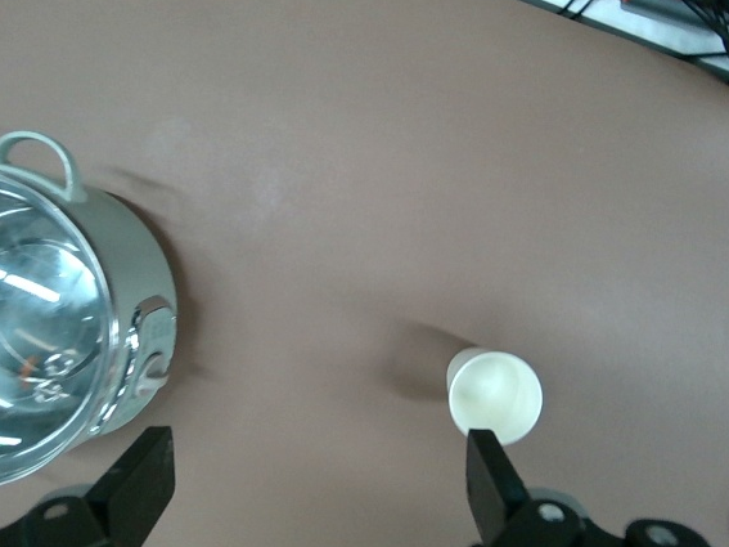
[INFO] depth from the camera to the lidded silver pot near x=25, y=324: 0.446 m.
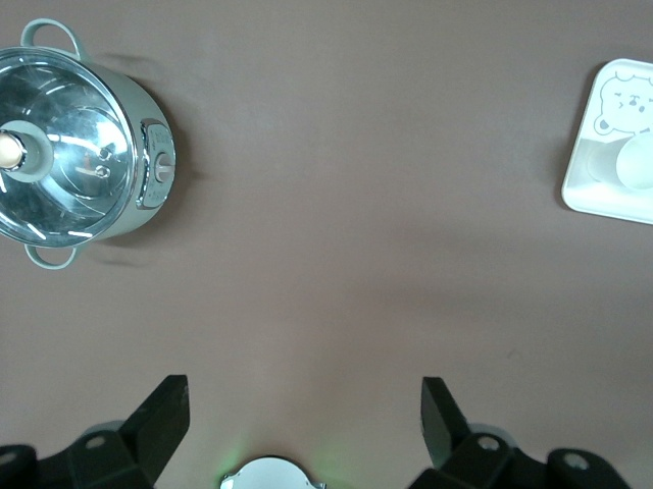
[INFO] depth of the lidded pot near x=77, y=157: 0.569 m.
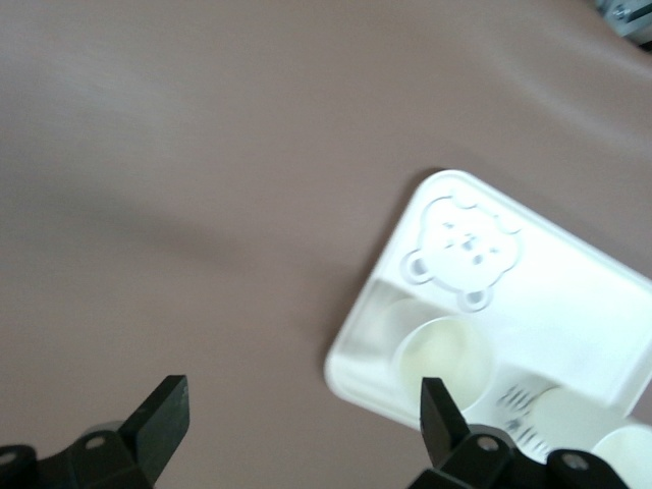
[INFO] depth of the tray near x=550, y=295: 0.372 m.
